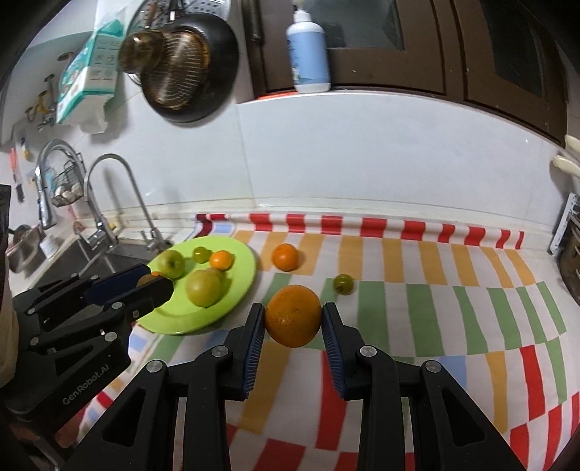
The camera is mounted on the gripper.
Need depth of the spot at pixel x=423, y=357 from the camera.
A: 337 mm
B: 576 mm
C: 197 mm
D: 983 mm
C
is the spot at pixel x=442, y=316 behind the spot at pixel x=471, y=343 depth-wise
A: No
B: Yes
B
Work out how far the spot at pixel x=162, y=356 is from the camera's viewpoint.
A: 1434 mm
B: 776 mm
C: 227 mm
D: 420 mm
C
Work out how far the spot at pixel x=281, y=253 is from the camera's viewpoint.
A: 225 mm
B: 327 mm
B
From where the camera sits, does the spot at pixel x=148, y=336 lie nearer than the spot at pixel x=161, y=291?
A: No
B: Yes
A
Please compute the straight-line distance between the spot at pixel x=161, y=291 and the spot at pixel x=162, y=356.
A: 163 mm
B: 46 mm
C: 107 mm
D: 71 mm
A
